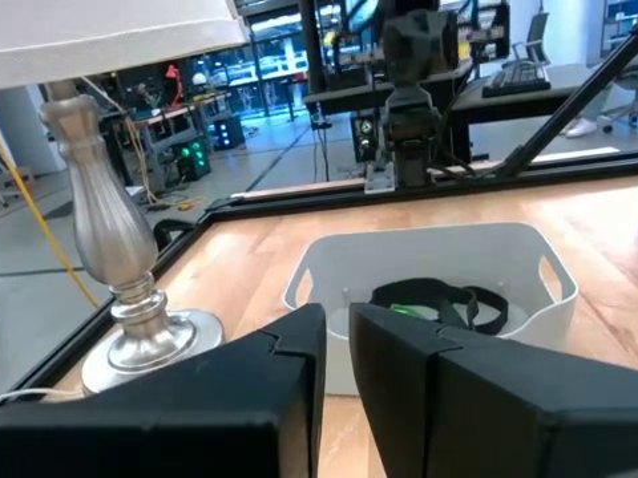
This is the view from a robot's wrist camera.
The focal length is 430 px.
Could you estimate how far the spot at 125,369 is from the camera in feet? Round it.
1 foot
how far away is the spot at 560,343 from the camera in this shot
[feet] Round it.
1 foot
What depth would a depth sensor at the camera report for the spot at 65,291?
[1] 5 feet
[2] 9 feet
[2] 9 feet
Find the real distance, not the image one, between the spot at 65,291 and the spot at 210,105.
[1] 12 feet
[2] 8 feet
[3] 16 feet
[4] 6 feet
[2] 8 feet
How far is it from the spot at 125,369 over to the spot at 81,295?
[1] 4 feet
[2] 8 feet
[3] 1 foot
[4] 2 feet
[2] 8 feet
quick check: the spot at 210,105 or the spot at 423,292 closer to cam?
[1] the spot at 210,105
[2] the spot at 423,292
[2] the spot at 423,292
